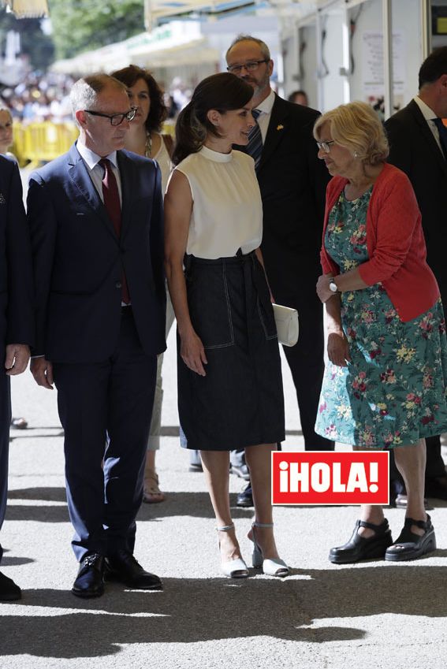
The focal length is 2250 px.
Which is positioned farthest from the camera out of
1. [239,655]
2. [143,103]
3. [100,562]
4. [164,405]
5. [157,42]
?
[157,42]

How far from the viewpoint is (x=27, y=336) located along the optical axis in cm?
837

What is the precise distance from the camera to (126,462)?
9047mm

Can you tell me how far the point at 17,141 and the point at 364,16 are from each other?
46043mm

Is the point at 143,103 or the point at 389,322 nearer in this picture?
the point at 389,322

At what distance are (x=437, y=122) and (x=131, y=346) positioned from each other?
2.91 meters

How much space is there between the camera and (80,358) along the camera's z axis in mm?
8539

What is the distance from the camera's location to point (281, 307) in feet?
31.2

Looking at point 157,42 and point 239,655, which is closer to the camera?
point 239,655

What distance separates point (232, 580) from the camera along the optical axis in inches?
360

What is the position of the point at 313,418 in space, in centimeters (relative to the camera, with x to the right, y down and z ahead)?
(46, 43, 1146)

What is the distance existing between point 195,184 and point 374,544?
184cm

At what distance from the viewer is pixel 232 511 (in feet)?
36.7

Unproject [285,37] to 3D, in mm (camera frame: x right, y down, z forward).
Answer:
(775, -3698, 28000)

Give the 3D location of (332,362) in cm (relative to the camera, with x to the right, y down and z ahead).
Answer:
(47, 12, 966)

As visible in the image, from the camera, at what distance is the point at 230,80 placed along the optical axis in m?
8.90

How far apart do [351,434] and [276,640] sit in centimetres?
184

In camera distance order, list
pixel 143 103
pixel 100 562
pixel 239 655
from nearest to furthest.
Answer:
pixel 239 655, pixel 100 562, pixel 143 103

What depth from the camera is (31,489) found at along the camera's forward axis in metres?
12.3

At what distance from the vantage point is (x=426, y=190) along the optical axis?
1107cm

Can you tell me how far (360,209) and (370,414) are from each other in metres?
0.87

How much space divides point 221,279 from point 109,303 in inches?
28.3
